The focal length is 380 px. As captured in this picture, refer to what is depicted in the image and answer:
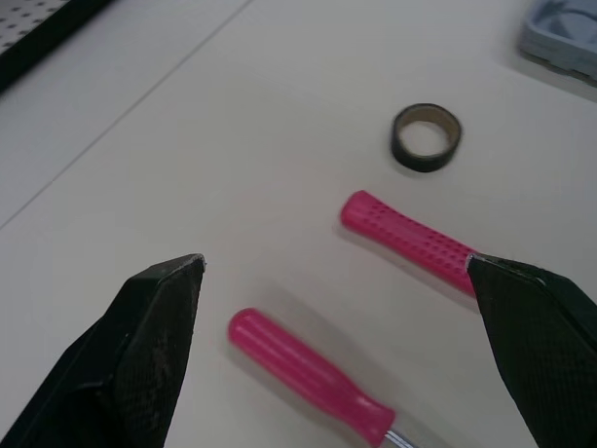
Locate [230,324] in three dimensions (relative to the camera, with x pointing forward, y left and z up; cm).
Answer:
(18.5, 3.3, -4.9)

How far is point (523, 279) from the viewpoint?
77 millimetres

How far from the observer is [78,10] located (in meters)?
0.29

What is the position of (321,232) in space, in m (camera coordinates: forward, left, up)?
(0.211, -0.013, -0.005)

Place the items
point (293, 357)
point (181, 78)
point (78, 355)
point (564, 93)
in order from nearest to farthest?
point (78, 355)
point (293, 357)
point (564, 93)
point (181, 78)

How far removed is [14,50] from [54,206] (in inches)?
4.71

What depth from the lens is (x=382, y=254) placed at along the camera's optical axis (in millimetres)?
202

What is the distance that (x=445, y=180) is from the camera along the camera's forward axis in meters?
0.22

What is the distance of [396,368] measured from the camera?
0.18 m

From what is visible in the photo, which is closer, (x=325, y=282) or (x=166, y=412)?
(x=166, y=412)

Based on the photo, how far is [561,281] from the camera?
73mm

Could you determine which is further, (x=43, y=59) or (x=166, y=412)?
(x=43, y=59)

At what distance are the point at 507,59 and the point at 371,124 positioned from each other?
0.330 ft

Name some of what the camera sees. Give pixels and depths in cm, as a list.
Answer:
- screwdriver (308, 375): 16.6 cm

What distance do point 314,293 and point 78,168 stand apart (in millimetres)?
177

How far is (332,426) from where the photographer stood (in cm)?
17.1

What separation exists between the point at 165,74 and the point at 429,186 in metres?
0.20

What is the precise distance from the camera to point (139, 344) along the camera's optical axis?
6.3 cm
